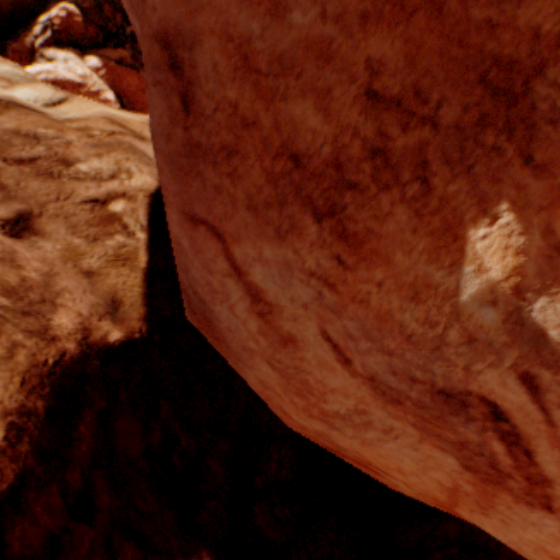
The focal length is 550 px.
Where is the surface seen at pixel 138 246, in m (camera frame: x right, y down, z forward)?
(-1.66, -0.33, 7.39)

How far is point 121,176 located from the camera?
800cm

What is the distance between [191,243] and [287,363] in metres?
1.35

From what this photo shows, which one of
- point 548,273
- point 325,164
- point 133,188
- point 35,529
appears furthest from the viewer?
point 133,188

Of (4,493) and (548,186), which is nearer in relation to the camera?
(548,186)

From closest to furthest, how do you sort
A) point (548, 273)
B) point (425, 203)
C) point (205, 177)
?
point (548, 273) → point (425, 203) → point (205, 177)

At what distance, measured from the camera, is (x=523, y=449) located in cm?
316

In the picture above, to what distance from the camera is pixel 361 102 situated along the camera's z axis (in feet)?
11.2

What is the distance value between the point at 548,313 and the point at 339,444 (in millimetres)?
2259

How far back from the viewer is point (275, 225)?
3979 mm

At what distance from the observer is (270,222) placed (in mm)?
4018

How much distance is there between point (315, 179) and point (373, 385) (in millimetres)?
1396

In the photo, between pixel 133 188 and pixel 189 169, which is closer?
pixel 189 169

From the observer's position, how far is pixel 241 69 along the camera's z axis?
4091 mm

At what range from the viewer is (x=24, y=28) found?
23.2 m

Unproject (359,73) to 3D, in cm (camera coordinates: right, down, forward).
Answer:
(50, -116, 341)

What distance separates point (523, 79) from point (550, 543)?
3.01m

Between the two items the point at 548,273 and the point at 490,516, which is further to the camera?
the point at 490,516

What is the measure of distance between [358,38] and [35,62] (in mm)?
21353

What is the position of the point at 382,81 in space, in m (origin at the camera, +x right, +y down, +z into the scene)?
(0.61, -1.09, 3.31)

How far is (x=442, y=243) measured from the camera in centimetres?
311

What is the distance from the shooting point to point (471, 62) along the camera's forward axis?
3.04 metres

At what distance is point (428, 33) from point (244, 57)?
4.44ft
